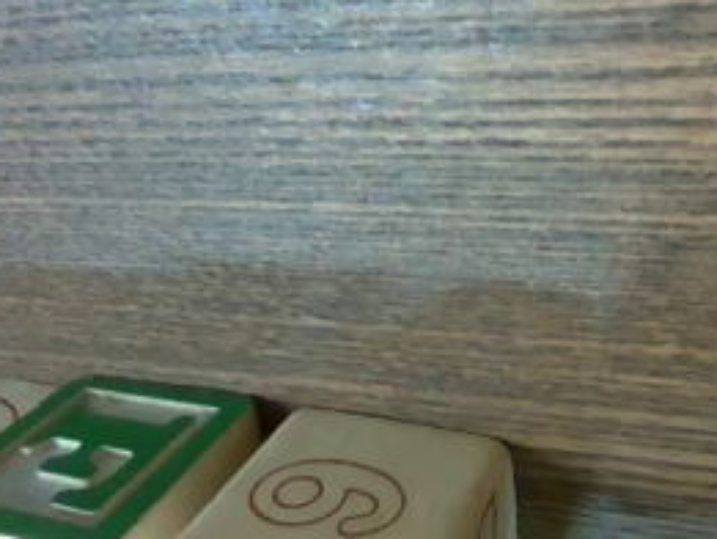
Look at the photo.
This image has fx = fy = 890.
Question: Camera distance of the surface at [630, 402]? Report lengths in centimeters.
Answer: 9.3 cm

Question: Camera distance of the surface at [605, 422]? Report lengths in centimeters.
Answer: 9.5 cm

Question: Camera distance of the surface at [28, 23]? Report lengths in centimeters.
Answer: 10.9 cm

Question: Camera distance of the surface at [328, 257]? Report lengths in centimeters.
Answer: 10.3 cm

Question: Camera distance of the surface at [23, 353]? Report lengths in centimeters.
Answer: 13.6 cm

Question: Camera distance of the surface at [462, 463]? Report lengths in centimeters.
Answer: 9.8 cm

